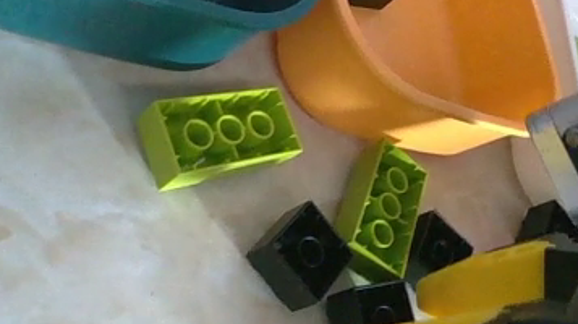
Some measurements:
Query: Suppose the small black plastic brick at 301,255 is centered in the frame; which way should the camera turn to center the small green brick at 198,138 instead, right or left?
Result: left
Query: To push the small green brick at 198,138 away from the small black plastic brick at 301,255, which side of the small green brick at 198,138 does my hand go on, left or right, from the camera's view?
Result: right
